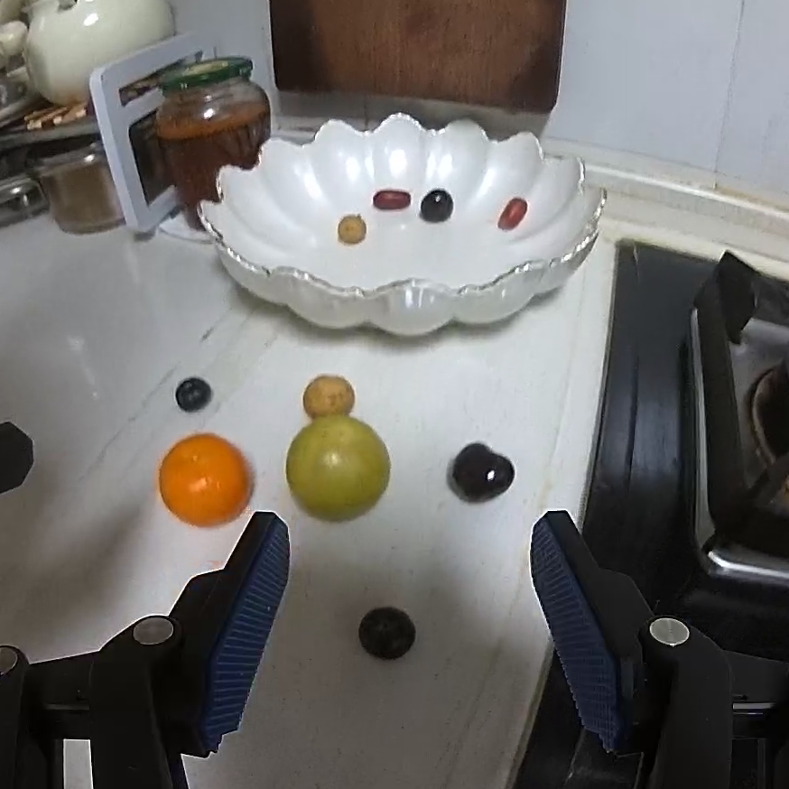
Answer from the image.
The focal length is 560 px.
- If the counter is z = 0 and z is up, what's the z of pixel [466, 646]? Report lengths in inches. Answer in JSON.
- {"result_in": 0.0}
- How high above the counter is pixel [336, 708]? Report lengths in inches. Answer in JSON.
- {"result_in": 0.0}
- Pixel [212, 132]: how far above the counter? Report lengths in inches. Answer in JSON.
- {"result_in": 3.8}
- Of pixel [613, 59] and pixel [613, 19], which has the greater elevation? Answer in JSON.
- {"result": "pixel [613, 19]"}
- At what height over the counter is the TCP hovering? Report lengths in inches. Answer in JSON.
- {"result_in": 4.3}
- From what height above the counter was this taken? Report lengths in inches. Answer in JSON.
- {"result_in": 8.8}
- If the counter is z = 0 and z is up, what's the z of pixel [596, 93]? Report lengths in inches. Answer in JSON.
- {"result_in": 4.4}
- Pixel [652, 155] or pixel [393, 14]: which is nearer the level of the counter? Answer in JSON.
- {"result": "pixel [652, 155]"}
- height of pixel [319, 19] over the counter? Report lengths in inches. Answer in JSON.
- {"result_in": 6.7}
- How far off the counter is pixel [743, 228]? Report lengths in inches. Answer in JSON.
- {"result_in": 0.8}
